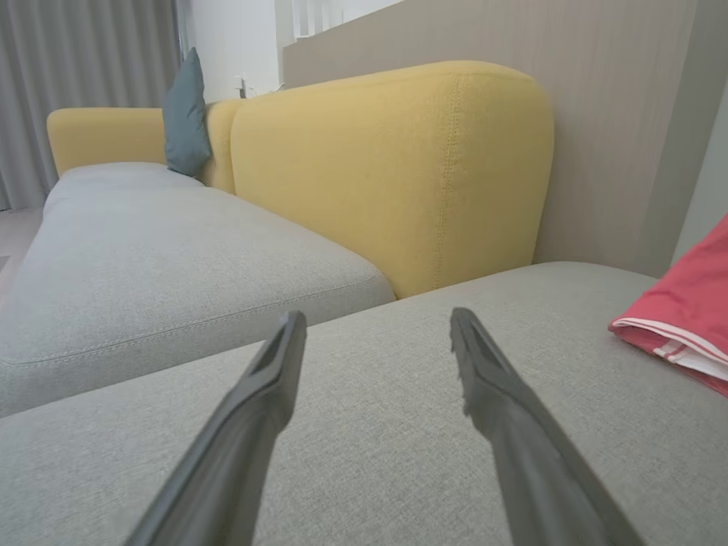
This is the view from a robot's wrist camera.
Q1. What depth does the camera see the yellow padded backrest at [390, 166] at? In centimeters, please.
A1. Close to 66.1 centimeters.

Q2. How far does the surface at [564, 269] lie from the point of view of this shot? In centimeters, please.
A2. I'd estimate 57.3 centimeters.

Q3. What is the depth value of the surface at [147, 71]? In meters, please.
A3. The surface at [147, 71] sits about 3.003 meters away.

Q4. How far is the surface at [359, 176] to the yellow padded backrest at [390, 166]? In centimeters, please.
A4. ~10.1 centimeters

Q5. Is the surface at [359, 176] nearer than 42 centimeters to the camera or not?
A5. No

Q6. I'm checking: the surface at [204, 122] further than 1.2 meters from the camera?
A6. Yes

